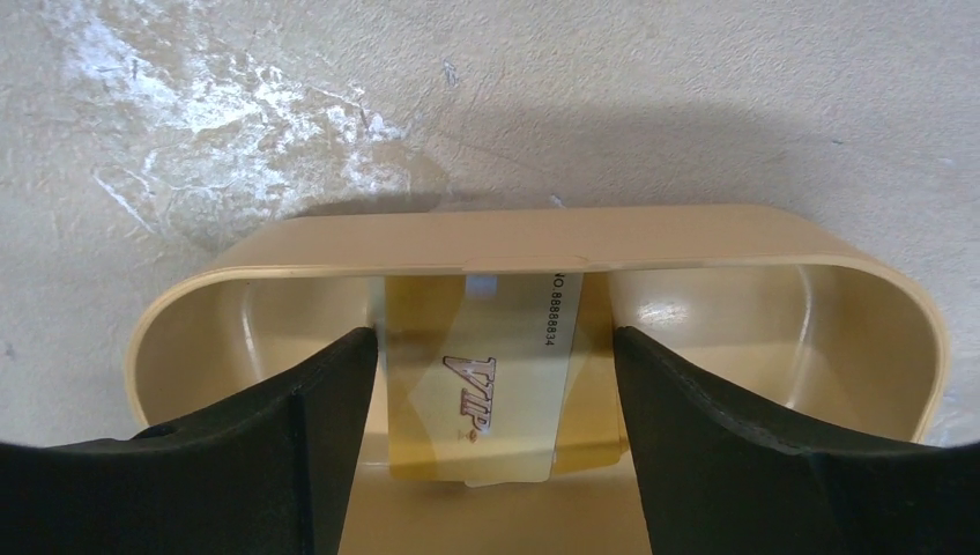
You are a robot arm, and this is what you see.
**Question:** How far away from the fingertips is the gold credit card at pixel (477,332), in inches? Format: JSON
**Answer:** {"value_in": 0.5}

